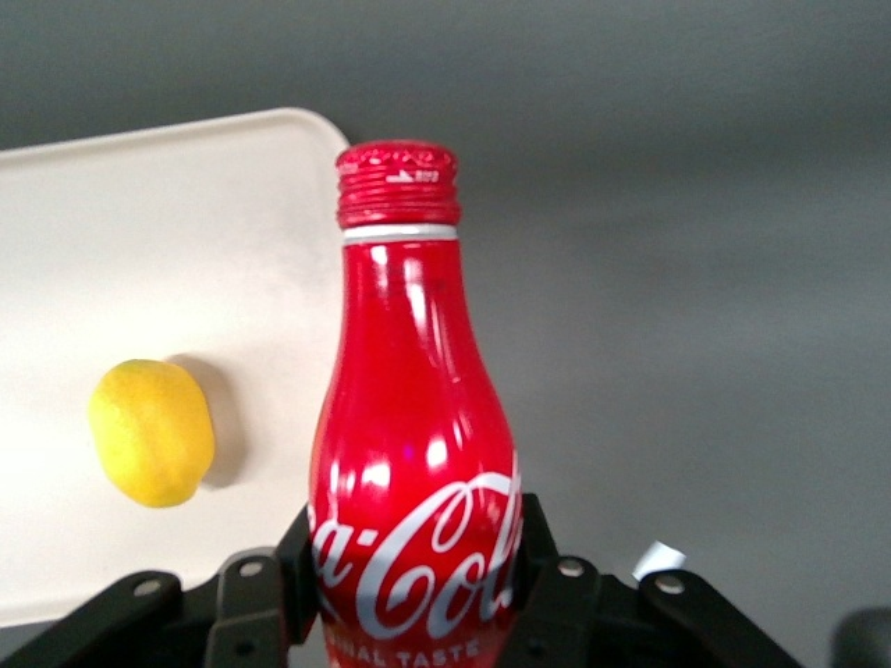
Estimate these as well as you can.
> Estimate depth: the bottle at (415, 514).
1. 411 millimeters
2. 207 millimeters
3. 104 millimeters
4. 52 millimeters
3. 104 millimeters
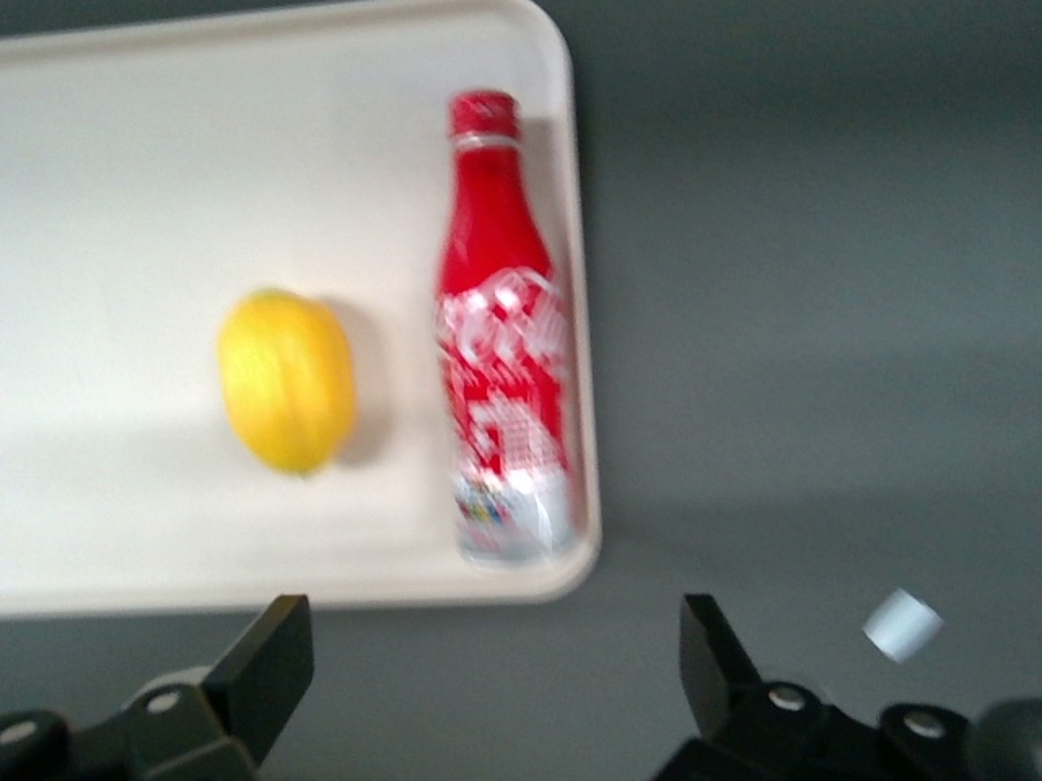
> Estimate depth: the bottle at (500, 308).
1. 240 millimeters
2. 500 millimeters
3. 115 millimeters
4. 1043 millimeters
1. 240 millimeters
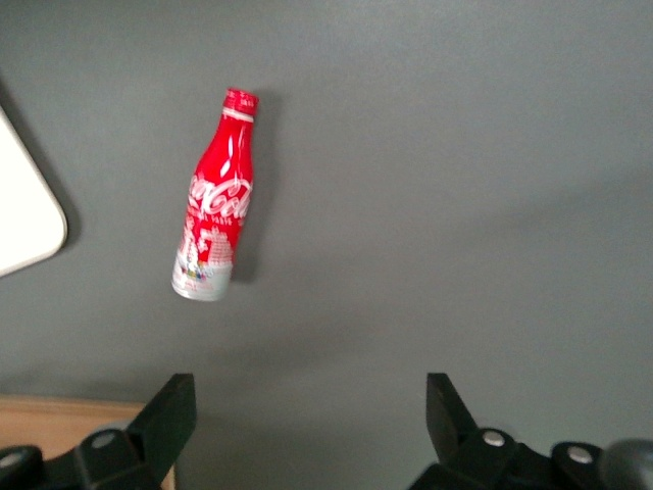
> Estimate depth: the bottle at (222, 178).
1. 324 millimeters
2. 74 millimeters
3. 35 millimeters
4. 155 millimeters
1. 324 millimeters
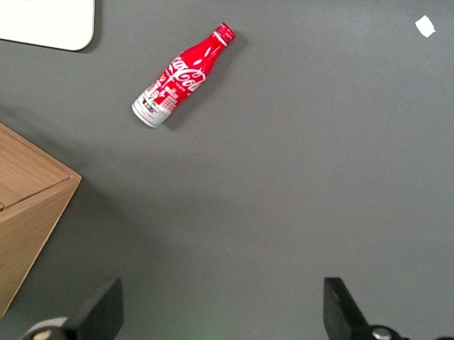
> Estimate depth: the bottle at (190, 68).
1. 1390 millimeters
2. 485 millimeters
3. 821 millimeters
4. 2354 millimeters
2. 485 millimeters
